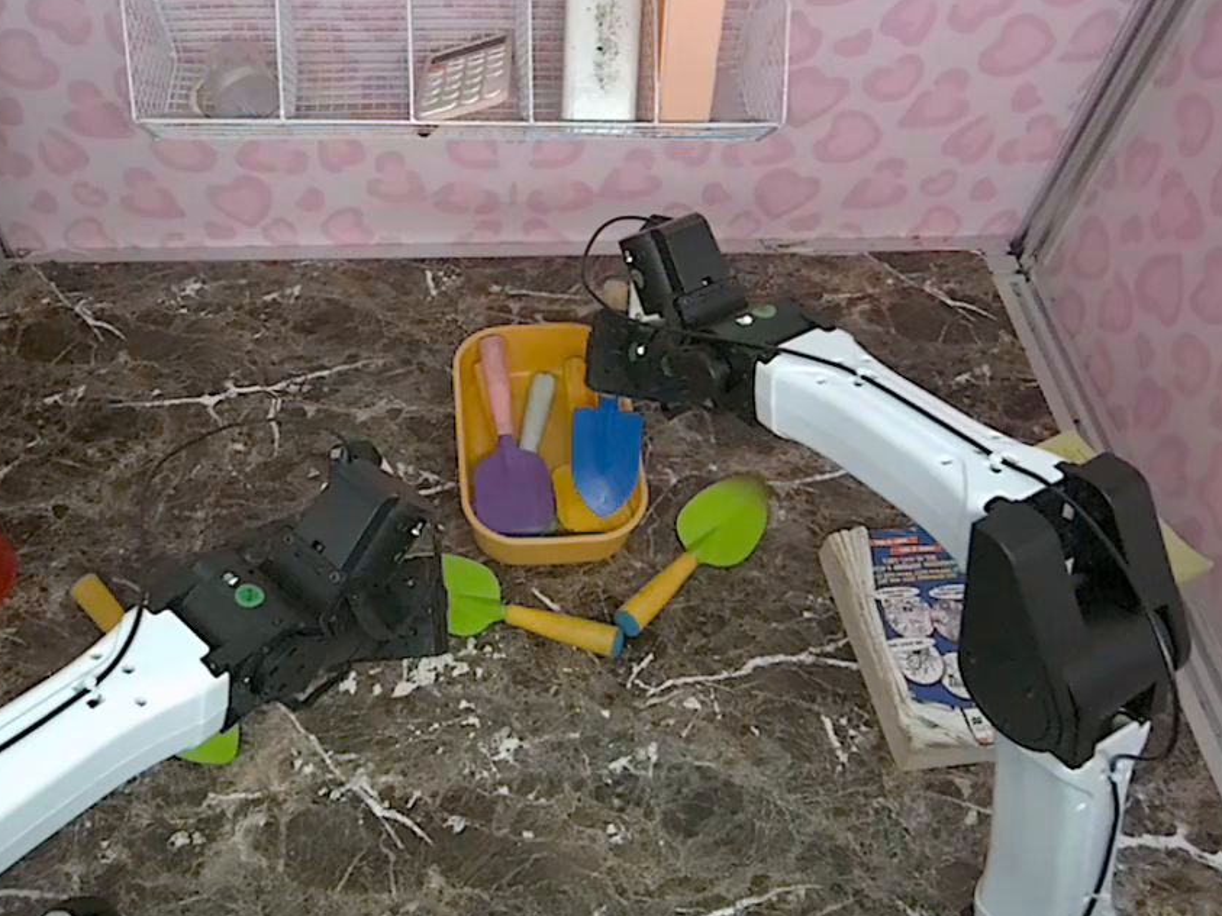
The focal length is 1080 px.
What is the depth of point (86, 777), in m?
0.486
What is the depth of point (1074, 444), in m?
1.068
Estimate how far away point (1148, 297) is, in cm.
108.4
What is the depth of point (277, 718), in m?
0.897
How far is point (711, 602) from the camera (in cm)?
96.2
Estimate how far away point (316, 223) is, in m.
1.250
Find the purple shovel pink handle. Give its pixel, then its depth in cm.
(515, 492), 101.6 cm
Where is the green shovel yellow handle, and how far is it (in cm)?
(721, 522), 101.3 cm
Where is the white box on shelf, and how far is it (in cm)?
(602, 0), 93.6 cm
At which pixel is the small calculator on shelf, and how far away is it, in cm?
(473, 74), 96.0 cm
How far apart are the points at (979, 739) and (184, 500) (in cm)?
71.2
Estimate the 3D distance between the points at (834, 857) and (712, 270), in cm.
46.2
